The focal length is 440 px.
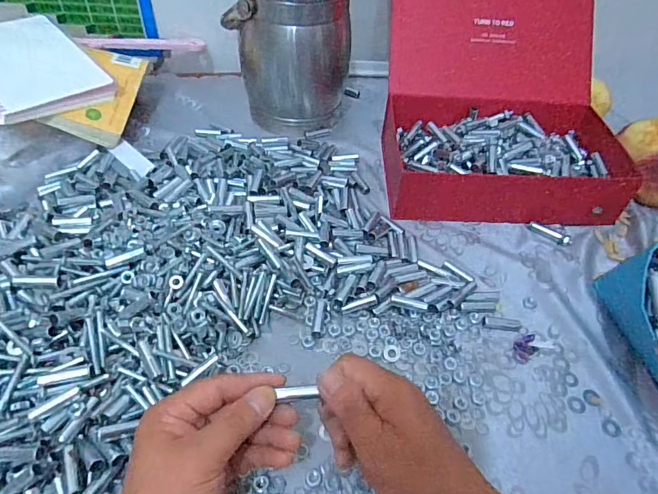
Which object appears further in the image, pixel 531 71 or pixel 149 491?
pixel 531 71

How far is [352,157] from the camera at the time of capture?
0.636 metres

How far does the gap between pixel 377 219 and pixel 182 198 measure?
0.235 meters

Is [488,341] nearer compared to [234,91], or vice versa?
[488,341]

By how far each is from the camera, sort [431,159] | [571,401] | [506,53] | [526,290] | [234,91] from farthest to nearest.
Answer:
1. [234,91]
2. [506,53]
3. [431,159]
4. [526,290]
5. [571,401]

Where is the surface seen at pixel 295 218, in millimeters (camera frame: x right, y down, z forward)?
(-40, -34, 524)

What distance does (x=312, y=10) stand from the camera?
1.897 ft

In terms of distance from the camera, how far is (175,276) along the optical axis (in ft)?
1.396

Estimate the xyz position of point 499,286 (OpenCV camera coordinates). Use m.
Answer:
(0.195, 0.045, 0.495)

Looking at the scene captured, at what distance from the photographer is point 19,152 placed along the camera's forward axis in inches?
23.67

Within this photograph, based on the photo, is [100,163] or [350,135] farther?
[350,135]

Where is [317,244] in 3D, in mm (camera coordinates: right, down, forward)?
(-13, -2, 493)

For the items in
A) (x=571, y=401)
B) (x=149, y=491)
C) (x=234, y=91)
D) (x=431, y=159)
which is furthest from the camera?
(x=234, y=91)

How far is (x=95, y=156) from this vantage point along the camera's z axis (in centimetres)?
59.4

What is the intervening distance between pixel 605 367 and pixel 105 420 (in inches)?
18.46

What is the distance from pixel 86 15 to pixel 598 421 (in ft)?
2.923

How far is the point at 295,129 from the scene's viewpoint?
26.54 inches

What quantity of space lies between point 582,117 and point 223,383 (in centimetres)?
59.7

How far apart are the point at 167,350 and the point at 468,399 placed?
0.283m

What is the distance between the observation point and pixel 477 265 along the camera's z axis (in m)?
0.514

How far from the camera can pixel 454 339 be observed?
44.4cm

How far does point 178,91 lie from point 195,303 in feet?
1.516

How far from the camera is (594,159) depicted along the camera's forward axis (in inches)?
23.61
